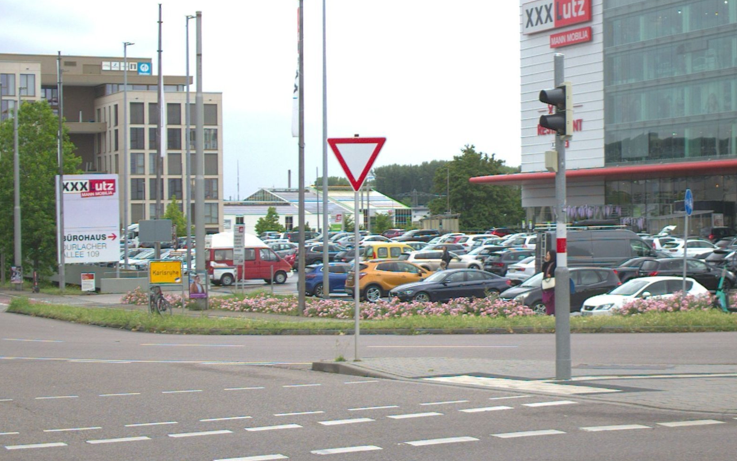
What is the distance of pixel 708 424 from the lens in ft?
42.7

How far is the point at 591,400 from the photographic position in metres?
15.5

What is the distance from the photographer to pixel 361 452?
12178 mm

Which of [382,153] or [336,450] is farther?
[382,153]

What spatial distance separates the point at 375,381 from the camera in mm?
19644

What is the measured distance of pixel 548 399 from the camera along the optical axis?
1579 centimetres

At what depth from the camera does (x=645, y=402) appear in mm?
14874

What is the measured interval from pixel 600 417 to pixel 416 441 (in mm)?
2000

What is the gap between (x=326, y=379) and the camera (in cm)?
2041

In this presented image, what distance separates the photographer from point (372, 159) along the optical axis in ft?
70.9

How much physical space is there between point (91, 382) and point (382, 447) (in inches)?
377

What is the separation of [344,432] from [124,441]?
6.03 feet

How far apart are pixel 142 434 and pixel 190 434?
49 centimetres

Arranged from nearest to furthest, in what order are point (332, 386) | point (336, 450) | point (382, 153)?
point (336, 450), point (332, 386), point (382, 153)

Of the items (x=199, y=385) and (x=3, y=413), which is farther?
(x=199, y=385)

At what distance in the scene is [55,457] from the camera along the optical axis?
12498 mm

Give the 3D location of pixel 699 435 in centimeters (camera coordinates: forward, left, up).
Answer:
(1236, -253, -156)

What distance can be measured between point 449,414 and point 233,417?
2.08 m

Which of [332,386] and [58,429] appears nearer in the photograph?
[58,429]

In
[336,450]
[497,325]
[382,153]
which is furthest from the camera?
[497,325]

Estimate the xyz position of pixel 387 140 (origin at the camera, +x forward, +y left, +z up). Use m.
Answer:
(21.54, -0.25, 1.20)

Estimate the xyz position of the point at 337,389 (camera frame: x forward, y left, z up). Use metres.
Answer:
(18.47, 0.35, -1.80)

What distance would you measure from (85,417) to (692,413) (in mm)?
5938
